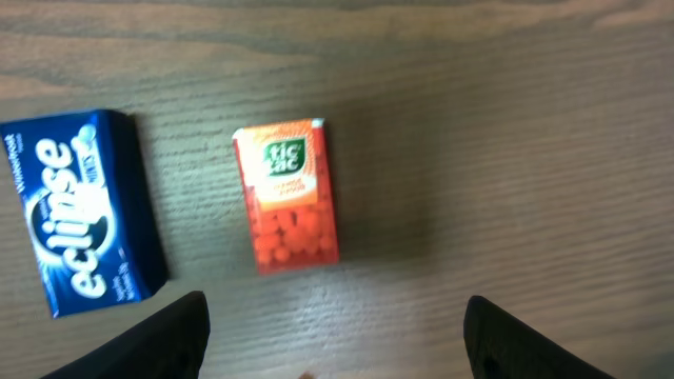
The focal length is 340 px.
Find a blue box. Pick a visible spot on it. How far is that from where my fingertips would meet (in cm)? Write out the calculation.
Where the fingertips would meet: at (331, 315), depth ~ 9.7 cm
Blue box: at (85, 211), depth ~ 13.1 cm
Ahead = object depth - fingertip depth = 13.1 - 9.7 = 3.4 cm
Right of the fingertips ~ -9.5 cm
Down from the fingertips ~ -2.8 cm
Total distance = sqrt(ahead**2 + right**2 + down**2) = sqrt(3.4**2 + (-9.5)**2 + (-2.8)**2) = 10.5 cm
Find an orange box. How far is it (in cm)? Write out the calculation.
Pixel: (286, 195)
Opposite edges: (277, 124), (297, 267)
Span in pixels = sqrt((297 - 277)**2 + (267 - 124)**2) = 144 px
Real span ~ 6.1 cm
Depth = focal length * real span / span in pixels = 340 * 6.1 / 144 = 14.4 cm
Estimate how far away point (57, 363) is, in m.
0.160
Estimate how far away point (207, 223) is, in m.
0.161
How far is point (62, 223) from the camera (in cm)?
13.0
